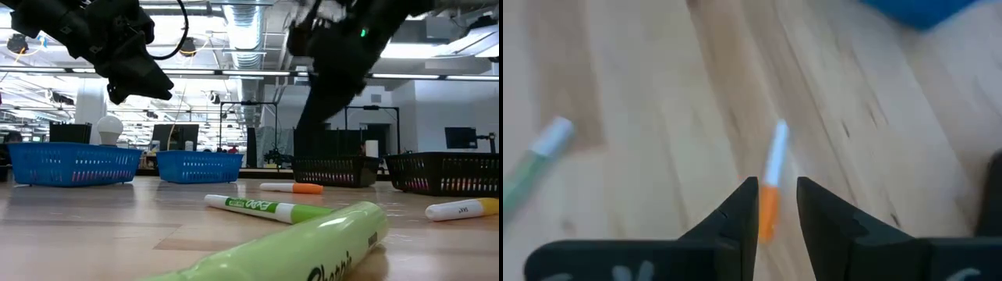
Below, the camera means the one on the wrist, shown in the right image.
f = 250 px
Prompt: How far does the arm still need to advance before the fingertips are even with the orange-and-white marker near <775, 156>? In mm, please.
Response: 73 mm.

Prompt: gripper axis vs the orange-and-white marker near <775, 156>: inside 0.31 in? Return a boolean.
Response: False

